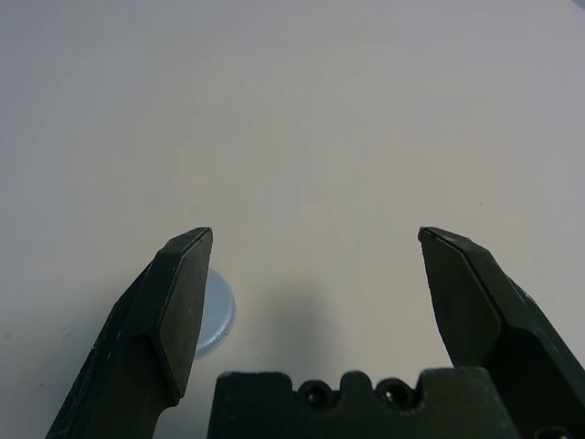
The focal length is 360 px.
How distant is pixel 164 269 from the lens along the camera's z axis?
0.093m

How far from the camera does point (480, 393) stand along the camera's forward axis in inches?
2.32

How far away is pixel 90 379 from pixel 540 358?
3.47 inches

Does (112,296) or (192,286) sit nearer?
(192,286)

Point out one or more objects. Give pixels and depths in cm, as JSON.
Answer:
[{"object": "cap", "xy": [215, 312], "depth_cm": 17.5}]

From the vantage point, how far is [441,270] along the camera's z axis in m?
0.108

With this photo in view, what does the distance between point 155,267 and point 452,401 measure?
0.073m

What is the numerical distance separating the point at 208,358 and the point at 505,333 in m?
0.128

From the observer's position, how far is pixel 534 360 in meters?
0.073

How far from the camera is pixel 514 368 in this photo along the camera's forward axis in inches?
3.08

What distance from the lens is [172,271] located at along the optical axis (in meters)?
0.092

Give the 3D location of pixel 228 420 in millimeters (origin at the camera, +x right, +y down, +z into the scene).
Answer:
(-9, 32, 57)

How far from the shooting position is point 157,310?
8.1 centimetres

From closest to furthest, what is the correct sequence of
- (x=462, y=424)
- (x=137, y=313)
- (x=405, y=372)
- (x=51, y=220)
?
(x=462, y=424), (x=137, y=313), (x=405, y=372), (x=51, y=220)

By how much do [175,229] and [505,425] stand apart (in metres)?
0.191

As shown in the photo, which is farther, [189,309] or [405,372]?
[405,372]

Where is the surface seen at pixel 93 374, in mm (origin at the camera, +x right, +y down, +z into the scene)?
(-37, 30, 68)

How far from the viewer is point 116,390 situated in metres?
0.069
